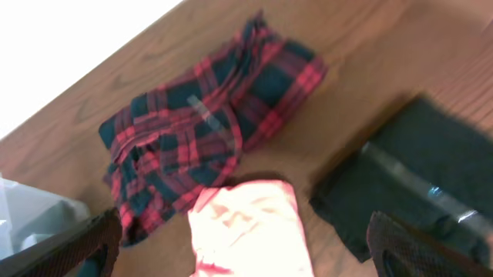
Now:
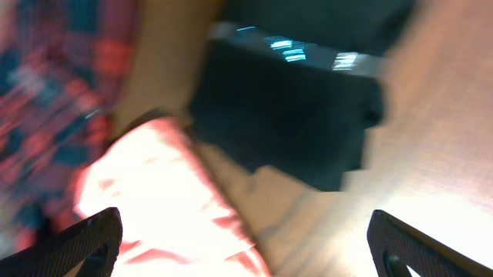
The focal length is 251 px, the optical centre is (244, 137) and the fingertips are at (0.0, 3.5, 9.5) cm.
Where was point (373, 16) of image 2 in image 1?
out of view
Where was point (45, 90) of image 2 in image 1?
[214, 121]
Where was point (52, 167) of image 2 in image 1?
[186, 176]
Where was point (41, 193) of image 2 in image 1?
[163, 190]
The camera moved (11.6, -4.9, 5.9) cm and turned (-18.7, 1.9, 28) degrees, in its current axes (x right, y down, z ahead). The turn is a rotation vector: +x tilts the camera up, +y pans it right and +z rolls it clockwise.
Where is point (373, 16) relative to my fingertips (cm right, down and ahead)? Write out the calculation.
Match in image 1: out of view, so can't triangulate
Estimated depth ≈ 16.3 cm
Right of the camera ≈ 8.5 cm
Down from the camera ≈ -8.0 cm
From the fingertips = (right, down, depth) − fingertips = (8.5, -8.0, 16.3) − (0.0, 3.5, 9.5) = (8.5, -11.5, 6.8) cm
Between the fingers? no
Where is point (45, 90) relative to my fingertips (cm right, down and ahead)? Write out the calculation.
Match in image 1: (214, 121)
Lens distortion: small
With the camera's turn undone = (214, 121) rotated by (18.7, -1.9, -28) degrees = (179, 57)
Disparity in x = 179 − 45 = 134 px
Pixels from centre = 179 − 244 = -65 px
Depth = (focal length × move right − pixels from centre × move ahead) / disparity = (251 × 11.6 − (-65) × 5.9) / 134 = (2911.6 − (-383.5)) / 134 = 3295.1 / 134 = 24.6 cm
Right of the camera ≈ -19.8 cm
Down from the camera ≈ -4.7 cm
From the fingertips = (right, down, depth) − fingertips = (-19.8, -4.7, 24.6) − (0.0, 3.5, 9.5) = (-19.8, -8.2, 15.1) cm
Between the fingers? no
